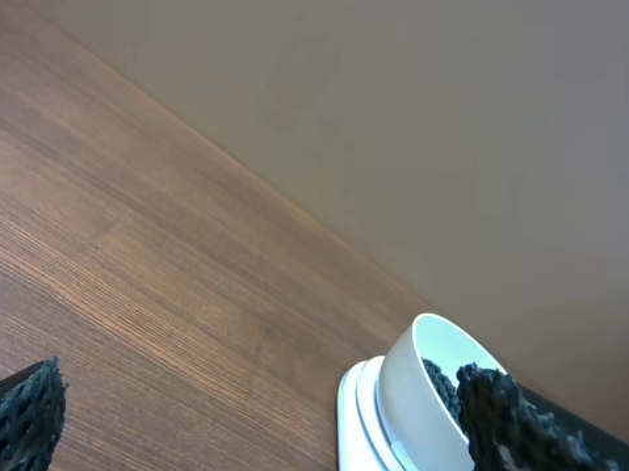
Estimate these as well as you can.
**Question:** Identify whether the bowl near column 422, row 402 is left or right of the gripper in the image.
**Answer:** Hmm, right.

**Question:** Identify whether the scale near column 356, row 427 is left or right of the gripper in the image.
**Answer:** Hmm, right.

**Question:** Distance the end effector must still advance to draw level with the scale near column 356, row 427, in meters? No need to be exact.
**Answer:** 0.16 meters.

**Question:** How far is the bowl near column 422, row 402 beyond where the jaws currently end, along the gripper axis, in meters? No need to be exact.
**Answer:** The bowl near column 422, row 402: 0.14 meters.

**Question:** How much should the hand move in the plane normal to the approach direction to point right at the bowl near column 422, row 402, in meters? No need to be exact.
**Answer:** Shift 0.10 meters to the right and 0.16 meters down.

